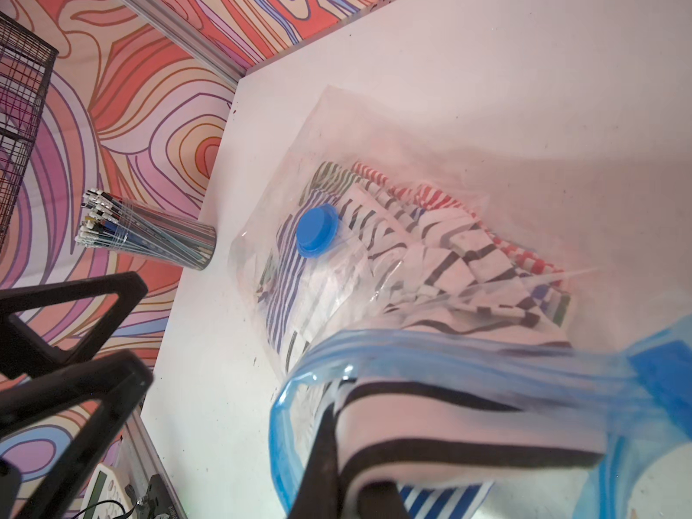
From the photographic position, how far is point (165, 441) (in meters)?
0.491

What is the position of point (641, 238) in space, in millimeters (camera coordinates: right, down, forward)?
(181, -12, 178)

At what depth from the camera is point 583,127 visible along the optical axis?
0.212m

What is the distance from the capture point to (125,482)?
519 millimetres

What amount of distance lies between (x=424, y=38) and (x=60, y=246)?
0.665 meters

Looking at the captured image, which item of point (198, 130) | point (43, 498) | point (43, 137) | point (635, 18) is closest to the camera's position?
point (43, 498)

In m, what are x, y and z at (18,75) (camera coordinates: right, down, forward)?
(-0.478, -0.252, 0.422)

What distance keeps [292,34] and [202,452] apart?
644 mm

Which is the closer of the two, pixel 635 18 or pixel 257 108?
pixel 635 18

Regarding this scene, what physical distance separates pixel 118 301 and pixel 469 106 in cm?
32.3

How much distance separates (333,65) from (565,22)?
29.7 cm

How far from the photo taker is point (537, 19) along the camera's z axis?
0.255m

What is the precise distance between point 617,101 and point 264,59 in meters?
0.607

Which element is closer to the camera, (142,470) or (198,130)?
(142,470)

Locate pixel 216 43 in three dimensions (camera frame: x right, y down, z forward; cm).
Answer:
(-27.0, -42.3, 60.7)

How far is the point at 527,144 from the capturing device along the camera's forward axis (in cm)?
23.3

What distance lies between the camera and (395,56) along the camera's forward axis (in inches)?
14.06

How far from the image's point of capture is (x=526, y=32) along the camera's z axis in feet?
0.844

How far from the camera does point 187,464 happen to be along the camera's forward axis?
434mm

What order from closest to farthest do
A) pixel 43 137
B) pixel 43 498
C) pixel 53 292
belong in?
1. pixel 43 498
2. pixel 53 292
3. pixel 43 137

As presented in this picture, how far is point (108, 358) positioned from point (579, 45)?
1.163 feet

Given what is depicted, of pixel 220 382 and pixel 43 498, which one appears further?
pixel 220 382

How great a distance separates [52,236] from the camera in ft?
1.672
